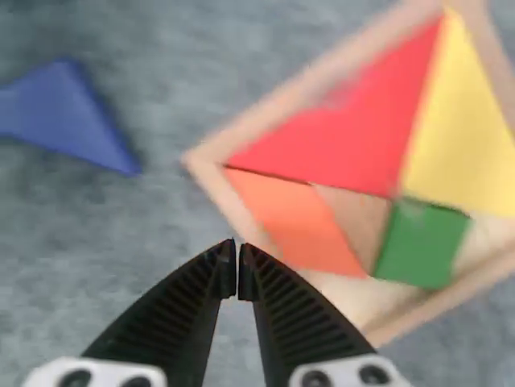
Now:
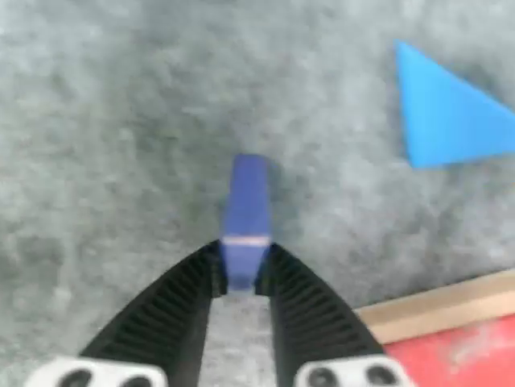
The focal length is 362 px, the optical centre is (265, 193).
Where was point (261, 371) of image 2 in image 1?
[190, 207]
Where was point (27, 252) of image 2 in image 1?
out of view
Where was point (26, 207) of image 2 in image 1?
out of view
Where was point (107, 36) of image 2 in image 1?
out of view
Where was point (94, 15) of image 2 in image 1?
out of view
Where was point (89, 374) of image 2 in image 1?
on the gripper
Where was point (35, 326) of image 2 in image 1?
out of view
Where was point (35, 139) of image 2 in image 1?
out of view
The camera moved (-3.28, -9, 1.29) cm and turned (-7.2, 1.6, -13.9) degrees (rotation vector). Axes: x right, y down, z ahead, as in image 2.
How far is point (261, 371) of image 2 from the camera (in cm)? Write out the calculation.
Same point in image 1: (190, 207)
Lens distortion: small
Without the rotation = (190, 207) rotated by (7.2, -1.6, 13.9) degrees = (183, 142)
Parallax in y = 142 - 371 = -229 px
Pixels from centre = 142 - 193 = -51 px
Depth = (focal length × move down - pixels from centre × move ahead) / parallax = (362 × (-9) - (-51) × 1.29) / (-229) = (-3258 - (-65.79)) / (-229) = -3192.21 / (-229) = 13.9 cm
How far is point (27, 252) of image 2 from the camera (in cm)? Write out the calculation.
Same point in image 1: out of view, so can't triangulate
Depth ≈ 11.7 cm
